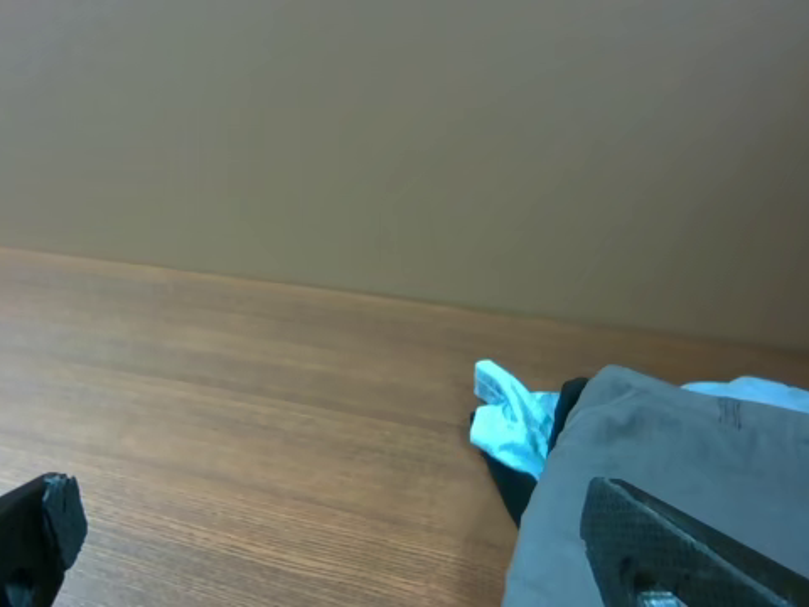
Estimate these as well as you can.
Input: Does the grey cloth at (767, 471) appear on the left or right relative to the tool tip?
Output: right
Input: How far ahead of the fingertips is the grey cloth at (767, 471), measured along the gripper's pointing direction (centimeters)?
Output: 19.8
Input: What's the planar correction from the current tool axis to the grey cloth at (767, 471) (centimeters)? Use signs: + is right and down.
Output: [27.4, 16.9]
